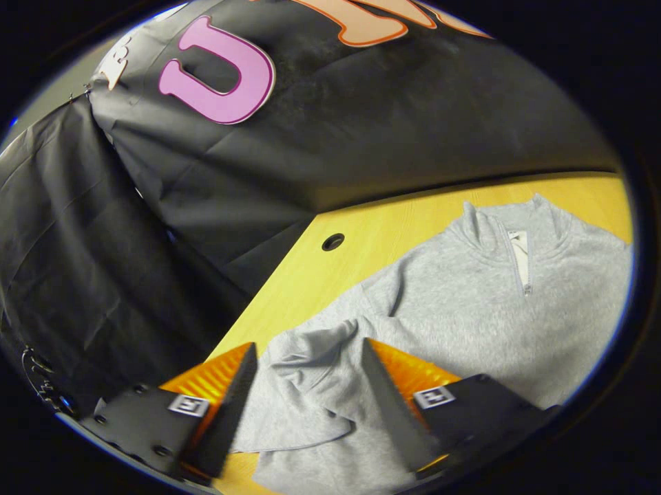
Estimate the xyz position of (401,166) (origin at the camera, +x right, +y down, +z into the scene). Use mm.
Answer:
(132, -166, 363)

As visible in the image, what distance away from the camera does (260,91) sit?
0.962 feet

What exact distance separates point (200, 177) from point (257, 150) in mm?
222

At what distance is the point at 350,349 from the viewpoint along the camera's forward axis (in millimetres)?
209

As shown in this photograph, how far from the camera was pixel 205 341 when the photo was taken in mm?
673

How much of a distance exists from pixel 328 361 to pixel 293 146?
0.409 metres

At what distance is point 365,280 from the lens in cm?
30.3

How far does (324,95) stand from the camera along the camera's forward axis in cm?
28.4

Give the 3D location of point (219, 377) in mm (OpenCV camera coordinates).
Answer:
(-54, 75, 83)

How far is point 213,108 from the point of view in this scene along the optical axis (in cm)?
33.6

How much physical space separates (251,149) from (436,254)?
1.383 ft

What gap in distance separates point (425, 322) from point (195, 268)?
792mm

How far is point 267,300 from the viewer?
0.393m

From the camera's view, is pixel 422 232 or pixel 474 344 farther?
pixel 422 232

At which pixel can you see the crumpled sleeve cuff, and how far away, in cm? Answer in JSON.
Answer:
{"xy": [304, 375], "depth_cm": 19.0}

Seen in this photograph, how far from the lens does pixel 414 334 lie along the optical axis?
0.657 feet

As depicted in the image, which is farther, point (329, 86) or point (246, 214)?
point (246, 214)

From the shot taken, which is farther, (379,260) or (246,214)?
(246,214)
